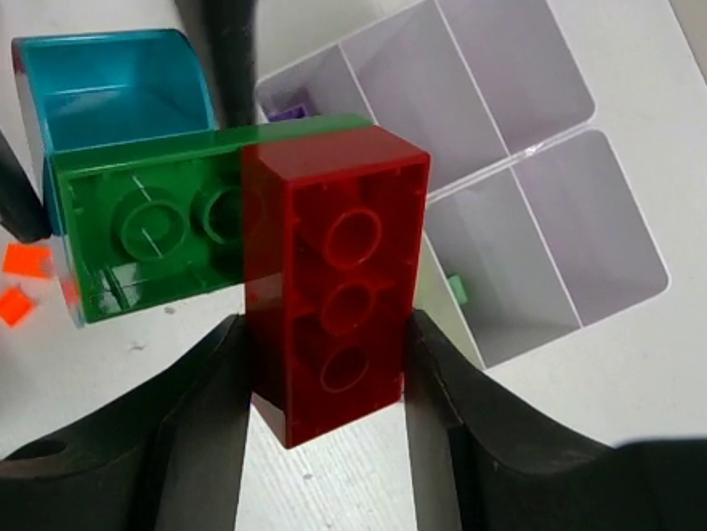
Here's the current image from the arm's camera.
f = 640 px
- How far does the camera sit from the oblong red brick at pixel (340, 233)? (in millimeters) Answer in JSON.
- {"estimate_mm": 120}
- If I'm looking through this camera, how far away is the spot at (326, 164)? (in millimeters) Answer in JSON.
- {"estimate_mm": 114}
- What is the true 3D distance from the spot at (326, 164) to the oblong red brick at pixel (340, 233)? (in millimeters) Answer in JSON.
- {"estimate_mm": 14}
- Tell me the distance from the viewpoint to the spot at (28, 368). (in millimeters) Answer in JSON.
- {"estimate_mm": 339}
